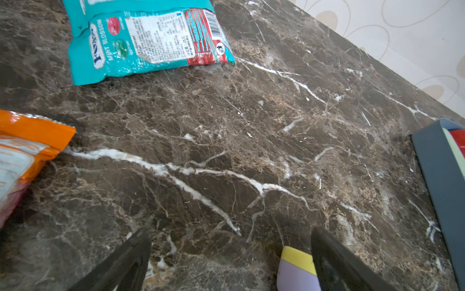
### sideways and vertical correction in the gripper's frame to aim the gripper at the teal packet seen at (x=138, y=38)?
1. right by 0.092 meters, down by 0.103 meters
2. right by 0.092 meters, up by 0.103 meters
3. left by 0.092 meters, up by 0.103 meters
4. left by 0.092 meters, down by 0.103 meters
3

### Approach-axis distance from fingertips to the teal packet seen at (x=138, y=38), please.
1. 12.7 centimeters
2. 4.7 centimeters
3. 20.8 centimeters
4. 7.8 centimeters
1

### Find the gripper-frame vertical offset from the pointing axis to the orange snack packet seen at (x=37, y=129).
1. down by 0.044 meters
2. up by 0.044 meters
2

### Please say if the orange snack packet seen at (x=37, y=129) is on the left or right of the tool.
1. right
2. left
2

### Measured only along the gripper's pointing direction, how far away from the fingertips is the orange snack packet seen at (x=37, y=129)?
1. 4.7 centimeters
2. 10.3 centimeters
1

